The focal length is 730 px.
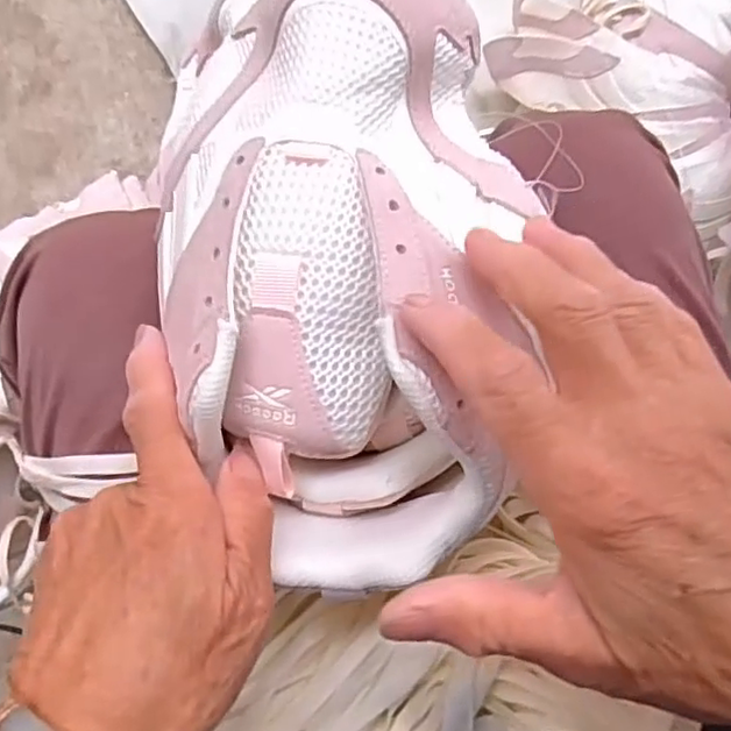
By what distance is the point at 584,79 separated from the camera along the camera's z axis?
2.195ft

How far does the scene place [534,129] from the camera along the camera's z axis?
319 millimetres

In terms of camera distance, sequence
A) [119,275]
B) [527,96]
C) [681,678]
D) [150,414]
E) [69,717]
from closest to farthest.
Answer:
[681,678] → [69,717] → [150,414] → [119,275] → [527,96]

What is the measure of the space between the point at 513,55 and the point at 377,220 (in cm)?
53.3

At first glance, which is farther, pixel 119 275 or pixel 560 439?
pixel 119 275

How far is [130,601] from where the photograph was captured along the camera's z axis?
0.219 m

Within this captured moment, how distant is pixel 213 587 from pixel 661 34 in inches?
25.32

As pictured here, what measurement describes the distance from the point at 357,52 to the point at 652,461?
174 millimetres

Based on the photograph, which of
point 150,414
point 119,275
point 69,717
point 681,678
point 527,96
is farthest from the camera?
point 527,96

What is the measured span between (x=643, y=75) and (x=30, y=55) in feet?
2.229

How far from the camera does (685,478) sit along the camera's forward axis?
0.613 feet

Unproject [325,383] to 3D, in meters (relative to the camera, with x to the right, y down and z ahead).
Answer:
(-0.014, 0.006, 0.251)

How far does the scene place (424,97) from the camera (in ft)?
0.933

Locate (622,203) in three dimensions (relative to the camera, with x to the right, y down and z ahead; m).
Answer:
(0.103, -0.065, 0.290)

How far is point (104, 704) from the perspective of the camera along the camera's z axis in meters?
0.208

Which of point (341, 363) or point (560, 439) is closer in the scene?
point (560, 439)

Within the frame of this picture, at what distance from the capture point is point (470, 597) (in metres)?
0.196

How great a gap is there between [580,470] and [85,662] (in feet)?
0.488

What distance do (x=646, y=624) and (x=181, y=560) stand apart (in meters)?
0.132

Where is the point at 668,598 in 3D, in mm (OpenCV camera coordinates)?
(75, 58, 183)

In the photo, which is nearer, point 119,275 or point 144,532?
point 144,532

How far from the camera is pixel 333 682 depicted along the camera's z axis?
0.311 meters

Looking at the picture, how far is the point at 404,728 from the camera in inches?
12.29
